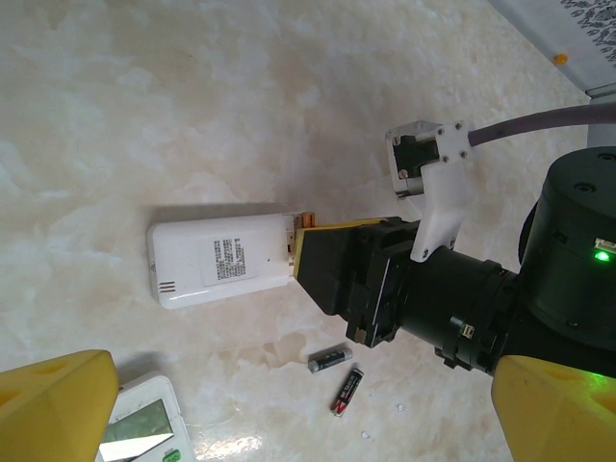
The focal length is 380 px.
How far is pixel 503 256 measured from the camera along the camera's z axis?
0.49m

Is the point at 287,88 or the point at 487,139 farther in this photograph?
the point at 287,88

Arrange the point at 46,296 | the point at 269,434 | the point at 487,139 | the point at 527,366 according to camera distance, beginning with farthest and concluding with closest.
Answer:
the point at 269,434
the point at 46,296
the point at 487,139
the point at 527,366

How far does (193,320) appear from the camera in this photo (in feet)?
0.84

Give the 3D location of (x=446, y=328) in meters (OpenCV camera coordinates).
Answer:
(0.077, 0.050, 0.201)

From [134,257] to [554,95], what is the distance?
652 mm

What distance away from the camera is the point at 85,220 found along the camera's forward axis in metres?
0.22

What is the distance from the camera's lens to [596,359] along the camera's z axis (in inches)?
6.15

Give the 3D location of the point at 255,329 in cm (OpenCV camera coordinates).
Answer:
(-3.4, 7.1, 28.3)

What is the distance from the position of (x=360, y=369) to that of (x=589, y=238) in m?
0.25

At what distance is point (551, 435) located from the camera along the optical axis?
0.242 ft

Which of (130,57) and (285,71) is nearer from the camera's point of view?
(130,57)

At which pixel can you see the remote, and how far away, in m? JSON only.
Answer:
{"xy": [221, 262], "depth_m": 0.248}

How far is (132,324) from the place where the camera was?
23.3cm

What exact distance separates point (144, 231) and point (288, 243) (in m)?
0.10

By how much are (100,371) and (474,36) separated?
1.715 ft

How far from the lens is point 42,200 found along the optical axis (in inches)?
8.11

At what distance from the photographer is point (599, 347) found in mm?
151
